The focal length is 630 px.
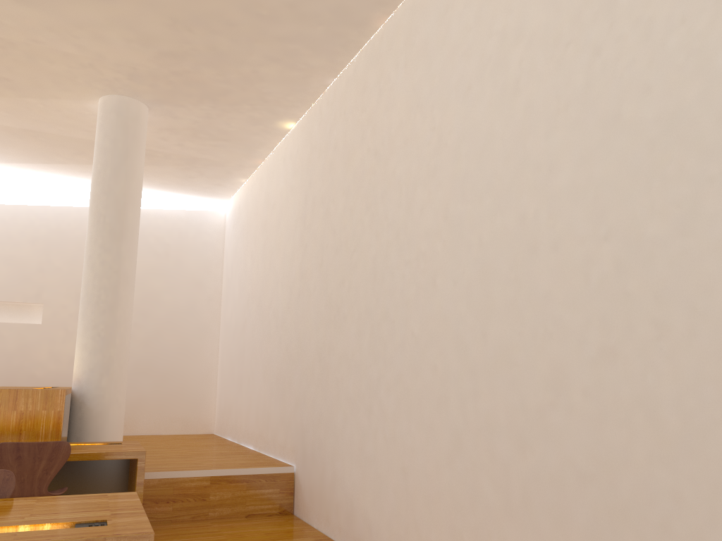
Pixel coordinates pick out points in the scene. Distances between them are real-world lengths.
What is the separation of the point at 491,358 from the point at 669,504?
100cm

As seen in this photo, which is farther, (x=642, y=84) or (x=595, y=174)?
(x=595, y=174)

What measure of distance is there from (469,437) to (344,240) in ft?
6.71

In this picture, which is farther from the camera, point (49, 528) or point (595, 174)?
point (595, 174)

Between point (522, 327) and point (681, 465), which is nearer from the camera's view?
point (681, 465)

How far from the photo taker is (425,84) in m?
3.56

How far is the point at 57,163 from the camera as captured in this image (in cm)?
736

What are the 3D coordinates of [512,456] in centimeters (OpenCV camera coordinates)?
(62, 76, 256)

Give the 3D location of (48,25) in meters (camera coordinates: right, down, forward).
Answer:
(-2.25, -1.77, 4.50)

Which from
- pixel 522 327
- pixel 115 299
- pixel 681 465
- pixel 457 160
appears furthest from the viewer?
pixel 115 299

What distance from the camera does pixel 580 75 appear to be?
7.79ft

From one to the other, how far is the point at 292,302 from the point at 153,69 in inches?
89.0

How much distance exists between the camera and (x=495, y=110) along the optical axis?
9.46 ft

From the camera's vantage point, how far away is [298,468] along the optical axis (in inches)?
200

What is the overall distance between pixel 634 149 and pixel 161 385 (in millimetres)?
7419

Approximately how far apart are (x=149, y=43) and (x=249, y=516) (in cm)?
372

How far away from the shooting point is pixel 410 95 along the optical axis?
3720mm

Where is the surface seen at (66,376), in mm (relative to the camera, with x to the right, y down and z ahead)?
(-3710, 1337, 7880)

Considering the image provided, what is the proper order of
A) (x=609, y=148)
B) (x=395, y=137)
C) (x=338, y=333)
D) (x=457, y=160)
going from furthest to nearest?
(x=338, y=333)
(x=395, y=137)
(x=457, y=160)
(x=609, y=148)

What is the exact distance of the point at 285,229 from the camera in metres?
6.04

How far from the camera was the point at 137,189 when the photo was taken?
552cm

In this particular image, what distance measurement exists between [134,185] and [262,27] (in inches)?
78.2

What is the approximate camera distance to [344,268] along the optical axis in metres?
4.49
